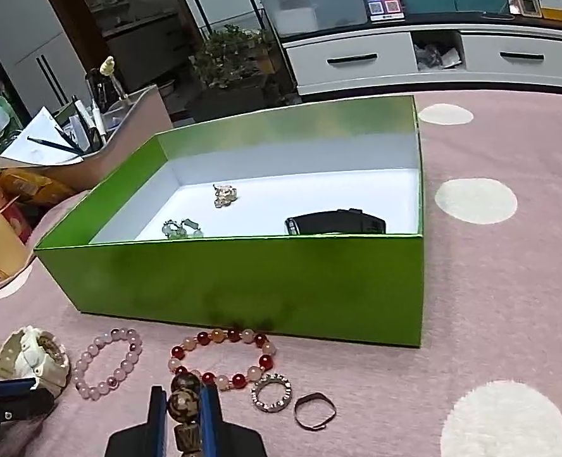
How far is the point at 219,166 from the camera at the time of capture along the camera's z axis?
41.1 cm

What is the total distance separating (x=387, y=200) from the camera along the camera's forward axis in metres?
0.317

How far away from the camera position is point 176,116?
2660 mm

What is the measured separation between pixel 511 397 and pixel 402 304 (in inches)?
3.04

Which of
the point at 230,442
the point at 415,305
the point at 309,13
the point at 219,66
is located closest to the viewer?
the point at 230,442

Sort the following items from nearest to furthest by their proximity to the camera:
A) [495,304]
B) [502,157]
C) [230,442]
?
[230,442] → [495,304] → [502,157]

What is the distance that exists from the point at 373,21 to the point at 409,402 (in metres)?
1.816

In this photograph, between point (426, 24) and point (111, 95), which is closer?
point (111, 95)

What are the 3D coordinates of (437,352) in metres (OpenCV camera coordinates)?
(0.088, 0.062, 0.194)

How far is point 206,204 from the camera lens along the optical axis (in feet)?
1.281

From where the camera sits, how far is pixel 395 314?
0.189 meters

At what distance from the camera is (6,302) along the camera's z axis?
1.137ft

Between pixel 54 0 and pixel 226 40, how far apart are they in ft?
4.491

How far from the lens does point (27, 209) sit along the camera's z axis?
491mm

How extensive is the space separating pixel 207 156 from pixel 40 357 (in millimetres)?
266

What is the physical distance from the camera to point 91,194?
321 millimetres

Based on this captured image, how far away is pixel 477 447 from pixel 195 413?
0.133 m

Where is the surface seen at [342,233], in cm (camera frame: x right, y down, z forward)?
(4.5, 0.3, 28.8)

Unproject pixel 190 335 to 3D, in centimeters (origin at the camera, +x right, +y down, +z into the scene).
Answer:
(-5.9, 7.0, 24.6)

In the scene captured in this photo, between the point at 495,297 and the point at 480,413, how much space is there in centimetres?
7.9

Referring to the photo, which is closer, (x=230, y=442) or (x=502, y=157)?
(x=230, y=442)

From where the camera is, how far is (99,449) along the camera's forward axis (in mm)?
181

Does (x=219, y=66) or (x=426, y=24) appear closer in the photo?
(x=426, y=24)
